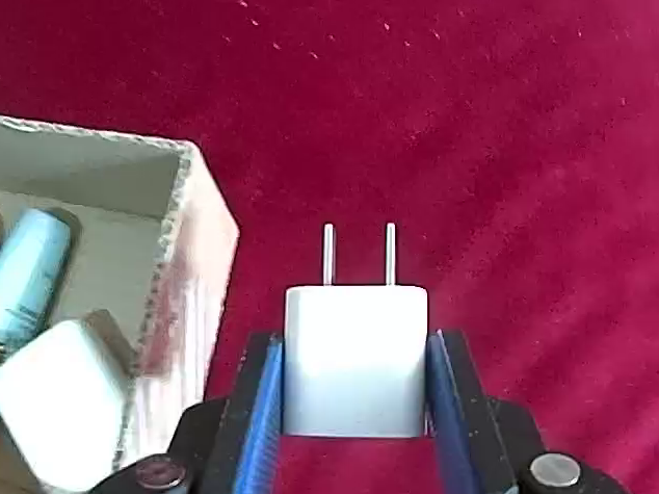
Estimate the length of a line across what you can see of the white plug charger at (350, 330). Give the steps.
Physical span: about 2.7 cm
Opposite edges: (284, 329), (429, 332)
Span in pixels = sqrt((429 - 284)^2 + (332 - 329)^2) = 145 px
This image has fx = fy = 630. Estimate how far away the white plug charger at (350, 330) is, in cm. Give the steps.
Distance = focal length * physical span / span in pixels = 630 * 2.7 / 145 = 11.7 cm
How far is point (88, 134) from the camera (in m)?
0.17
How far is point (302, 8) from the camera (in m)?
0.27
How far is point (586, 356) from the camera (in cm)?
20.8
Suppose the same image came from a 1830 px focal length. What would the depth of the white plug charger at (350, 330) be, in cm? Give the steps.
Distance = focal length * physical span / span in pixels = 1830 * 2.7 / 145 = 34.1 cm
